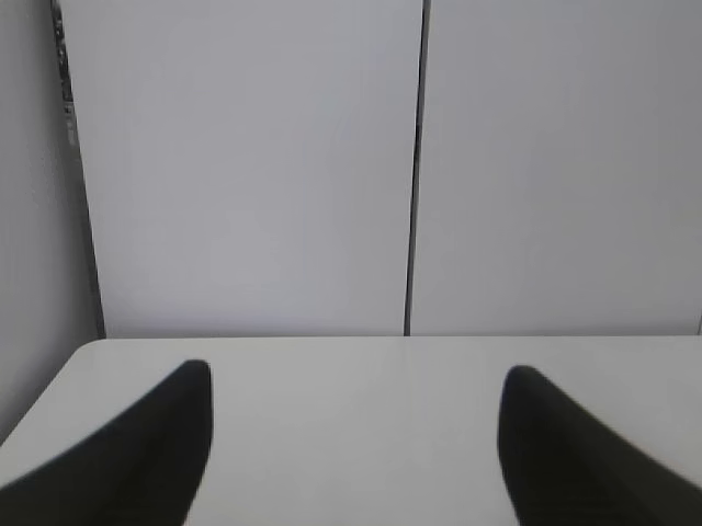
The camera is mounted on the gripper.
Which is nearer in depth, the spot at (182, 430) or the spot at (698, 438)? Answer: It's the spot at (182, 430).
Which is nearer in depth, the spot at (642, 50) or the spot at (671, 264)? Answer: It's the spot at (642, 50).
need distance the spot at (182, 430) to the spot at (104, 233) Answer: That's roughly 23.0 in.
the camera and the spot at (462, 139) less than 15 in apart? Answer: No
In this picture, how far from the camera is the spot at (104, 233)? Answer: Somewhere near 24.4 in.
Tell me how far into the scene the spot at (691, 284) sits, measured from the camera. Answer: It's roughly 25.7 in from the lens.
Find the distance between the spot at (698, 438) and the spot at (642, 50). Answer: The distance is about 14.9 in.
